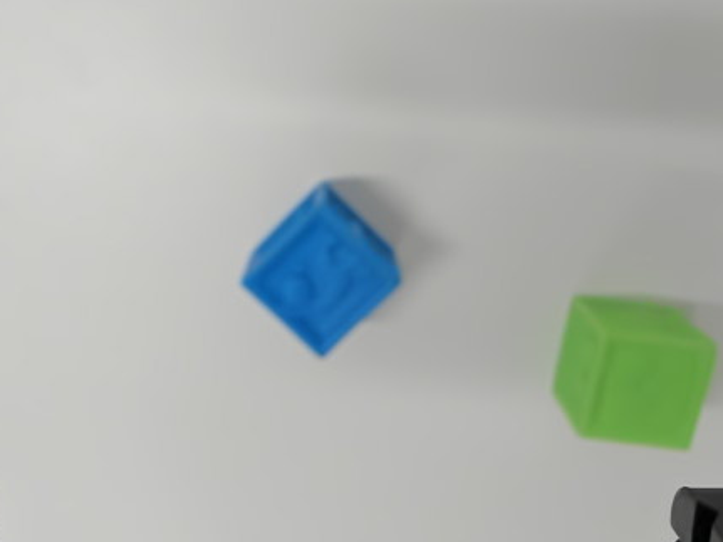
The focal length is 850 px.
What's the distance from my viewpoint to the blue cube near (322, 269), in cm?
39.0
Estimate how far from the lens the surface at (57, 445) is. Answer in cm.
46.1
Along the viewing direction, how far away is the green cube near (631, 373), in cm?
40.3
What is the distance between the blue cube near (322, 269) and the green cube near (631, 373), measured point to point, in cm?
15.4
